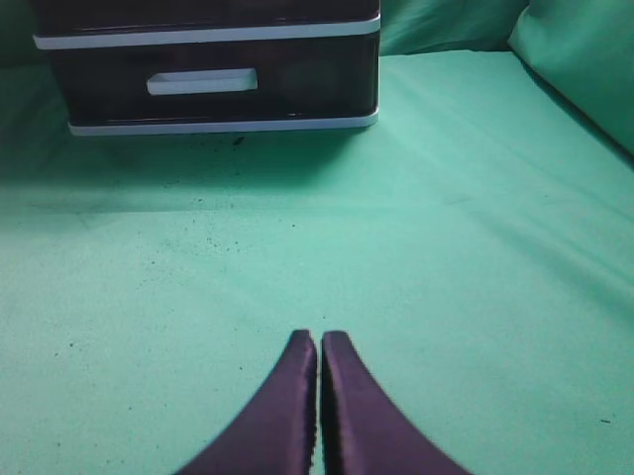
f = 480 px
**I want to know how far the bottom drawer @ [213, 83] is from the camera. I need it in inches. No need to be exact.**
18 inches.

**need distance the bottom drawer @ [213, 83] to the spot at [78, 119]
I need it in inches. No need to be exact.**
7 inches.

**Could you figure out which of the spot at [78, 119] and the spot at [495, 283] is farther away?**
The spot at [78, 119].

